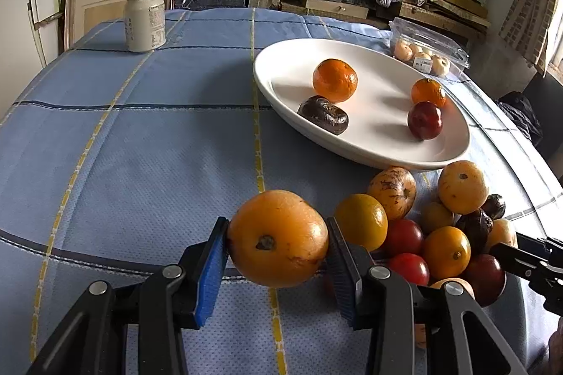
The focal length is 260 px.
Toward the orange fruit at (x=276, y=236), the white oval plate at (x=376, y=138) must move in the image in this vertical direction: down.
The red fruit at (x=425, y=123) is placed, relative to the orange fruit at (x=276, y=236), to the right in this shot.
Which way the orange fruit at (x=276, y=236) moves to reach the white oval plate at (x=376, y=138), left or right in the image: right.
